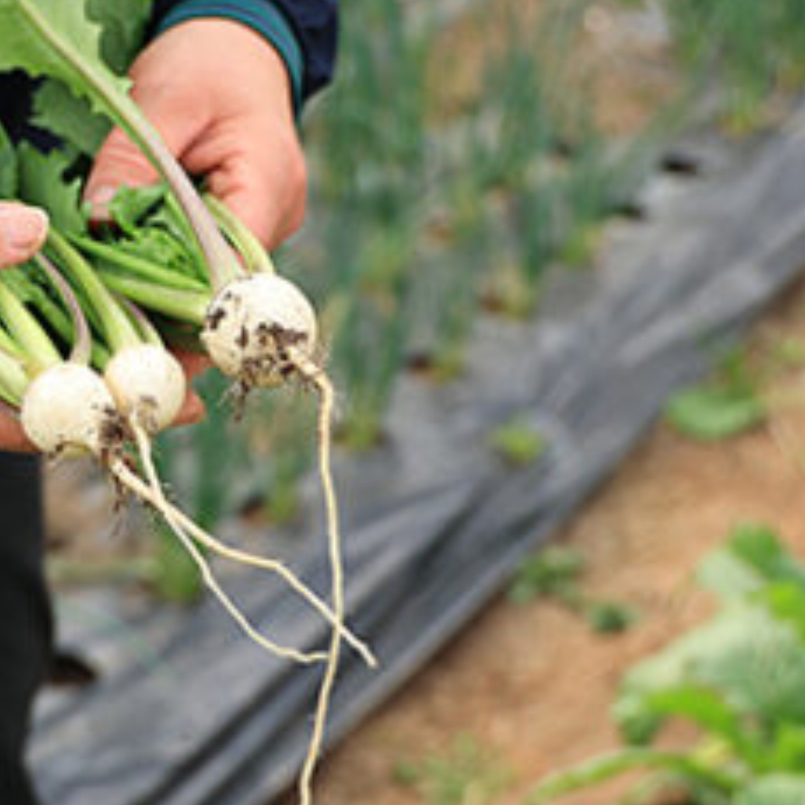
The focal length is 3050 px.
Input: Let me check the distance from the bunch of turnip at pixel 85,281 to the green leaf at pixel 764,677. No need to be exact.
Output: 0.7m
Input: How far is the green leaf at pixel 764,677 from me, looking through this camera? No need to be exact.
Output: 1.5m
